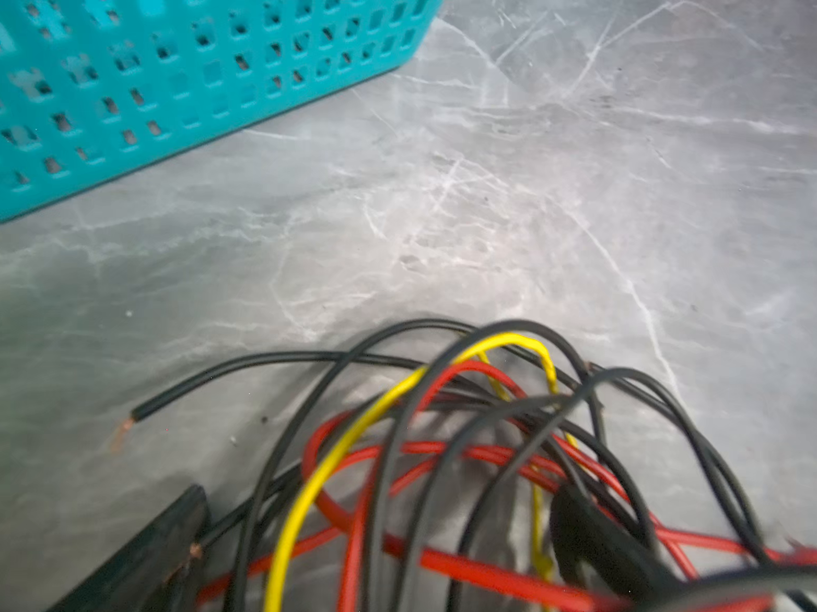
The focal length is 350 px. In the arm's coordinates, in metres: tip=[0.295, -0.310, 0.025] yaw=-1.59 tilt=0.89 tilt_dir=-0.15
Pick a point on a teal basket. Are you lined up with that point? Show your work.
Teal basket: at (48, 96)
Spot straight below the gripper: (379, 502)
Gap right in the image: about -0.091 m
Gap up in the image: about 0.089 m
Image right, in the arm's axes = (cos(yaw), sin(yaw)) = (cos(-1.59), sin(-1.59)) = (-0.019, -1.000)
Image up, in the arm's axes = (-sin(yaw), cos(yaw)) = (1.000, -0.019)
Move = gap right * image right + gap up * image up = -0.091 * (-0.019, -1.000) + 0.089 * (1.000, -0.019) = (0.091, 0.089) m
New position = tip + move = (0.295, -0.310) + (0.091, 0.089) = (0.386, -0.221) m
Distance to move = sqrt(0.091^2 + 0.089^2) = 0.127 m
Lined up (within 0.02 m)? 0.127 >= 0.02, so no
